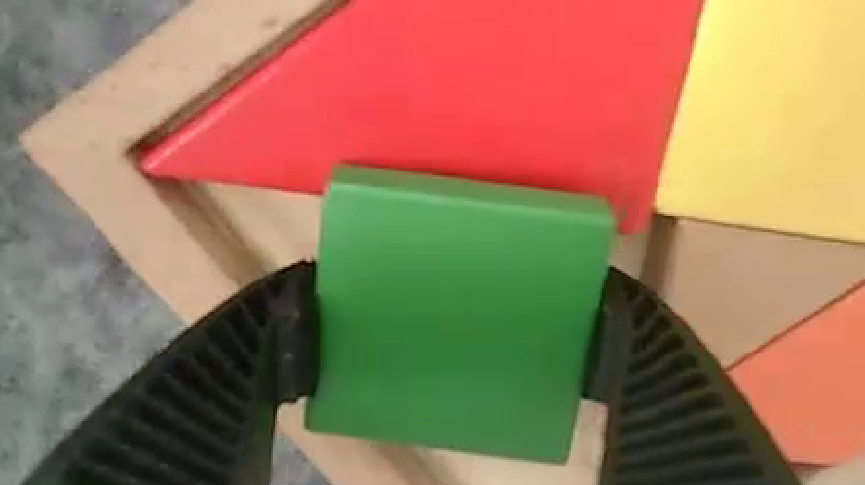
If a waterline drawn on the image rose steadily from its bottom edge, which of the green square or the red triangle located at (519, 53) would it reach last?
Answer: the red triangle
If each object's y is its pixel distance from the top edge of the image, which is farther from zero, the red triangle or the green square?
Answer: the green square
